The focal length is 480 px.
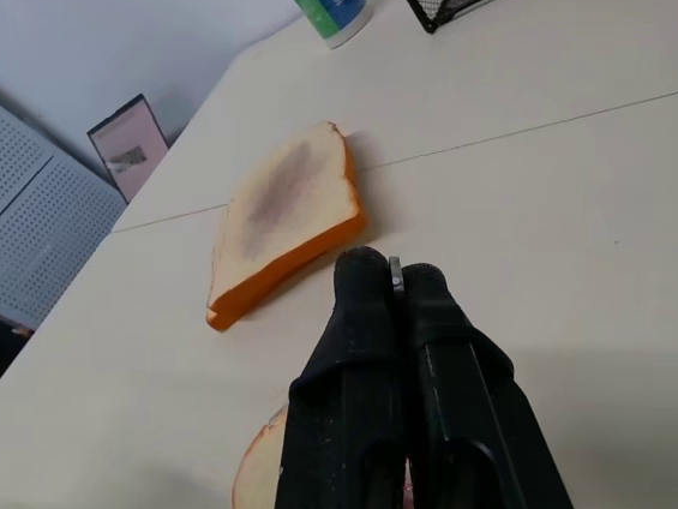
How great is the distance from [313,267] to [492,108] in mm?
133

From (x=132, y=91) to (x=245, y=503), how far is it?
1.045 m

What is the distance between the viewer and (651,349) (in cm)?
14.0

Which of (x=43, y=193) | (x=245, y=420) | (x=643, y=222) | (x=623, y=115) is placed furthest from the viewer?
(x=43, y=193)

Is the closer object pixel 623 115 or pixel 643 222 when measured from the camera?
pixel 643 222

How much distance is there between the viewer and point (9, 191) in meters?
1.316

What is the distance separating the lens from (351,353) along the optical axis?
0.213ft

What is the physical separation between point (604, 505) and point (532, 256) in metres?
0.090

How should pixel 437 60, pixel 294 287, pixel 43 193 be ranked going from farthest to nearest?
pixel 43 193
pixel 437 60
pixel 294 287

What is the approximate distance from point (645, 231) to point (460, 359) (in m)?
0.134

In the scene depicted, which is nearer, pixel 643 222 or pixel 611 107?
pixel 643 222

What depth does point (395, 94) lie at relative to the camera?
345 millimetres

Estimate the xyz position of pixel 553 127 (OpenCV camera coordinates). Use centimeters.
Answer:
(10.1, -5.9, 22.0)

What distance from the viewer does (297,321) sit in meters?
0.257

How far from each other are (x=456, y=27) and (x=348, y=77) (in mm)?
109

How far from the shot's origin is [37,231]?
1.363 meters

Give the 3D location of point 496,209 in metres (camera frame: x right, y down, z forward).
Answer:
(0.071, -0.020, 0.213)

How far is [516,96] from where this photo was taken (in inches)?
9.94

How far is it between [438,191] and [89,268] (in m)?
0.516

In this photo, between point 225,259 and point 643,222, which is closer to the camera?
point 643,222

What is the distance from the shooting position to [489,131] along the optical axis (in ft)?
0.819

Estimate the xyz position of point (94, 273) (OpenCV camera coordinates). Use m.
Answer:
(-0.299, 0.023, 0.576)

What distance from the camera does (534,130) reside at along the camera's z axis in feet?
0.746
